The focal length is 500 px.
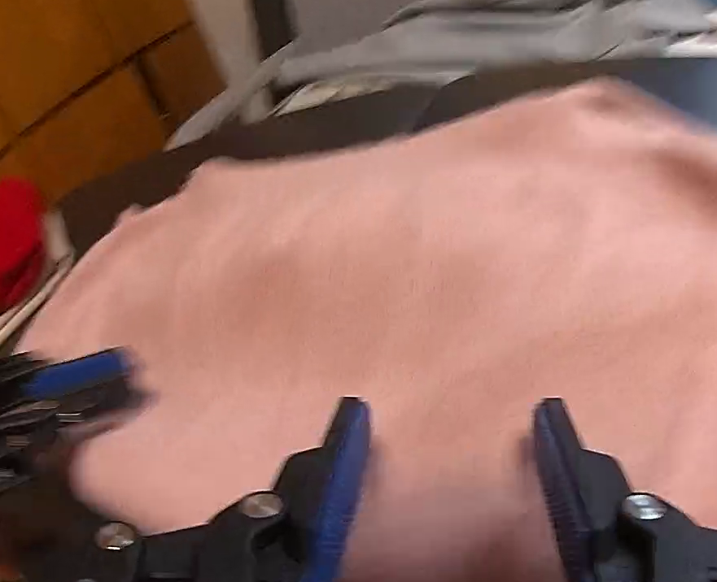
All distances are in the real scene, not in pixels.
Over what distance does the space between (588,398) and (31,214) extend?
63.5cm

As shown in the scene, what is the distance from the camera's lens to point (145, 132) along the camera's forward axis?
4.168 ft

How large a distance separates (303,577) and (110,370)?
0.187m

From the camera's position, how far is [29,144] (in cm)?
97.8

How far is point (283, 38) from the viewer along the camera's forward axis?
1.142 meters

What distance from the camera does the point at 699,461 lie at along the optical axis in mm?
109

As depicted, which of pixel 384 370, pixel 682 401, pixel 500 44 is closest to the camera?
pixel 682 401

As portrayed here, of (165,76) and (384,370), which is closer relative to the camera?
(384,370)

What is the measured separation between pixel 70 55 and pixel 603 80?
1244 mm

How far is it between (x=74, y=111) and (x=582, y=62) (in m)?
1.174

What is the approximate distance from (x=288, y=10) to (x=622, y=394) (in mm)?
1219

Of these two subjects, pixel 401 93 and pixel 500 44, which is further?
pixel 500 44

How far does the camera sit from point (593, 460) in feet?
0.294

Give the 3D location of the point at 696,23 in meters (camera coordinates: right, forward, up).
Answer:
(0.465, 0.521, 0.388)

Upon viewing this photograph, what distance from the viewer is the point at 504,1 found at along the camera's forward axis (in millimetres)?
717

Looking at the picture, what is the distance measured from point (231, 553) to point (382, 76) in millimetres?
827

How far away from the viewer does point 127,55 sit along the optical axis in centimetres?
119.0

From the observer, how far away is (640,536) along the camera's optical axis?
0.217 ft

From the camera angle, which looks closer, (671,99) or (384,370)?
(384,370)

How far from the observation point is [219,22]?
1406mm

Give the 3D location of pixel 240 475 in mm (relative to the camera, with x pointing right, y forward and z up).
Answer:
(-45, 174, -67)

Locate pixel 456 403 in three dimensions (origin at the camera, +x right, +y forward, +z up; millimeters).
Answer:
(31, 159, -37)

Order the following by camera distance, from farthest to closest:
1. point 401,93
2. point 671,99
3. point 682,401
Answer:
point 401,93 → point 671,99 → point 682,401
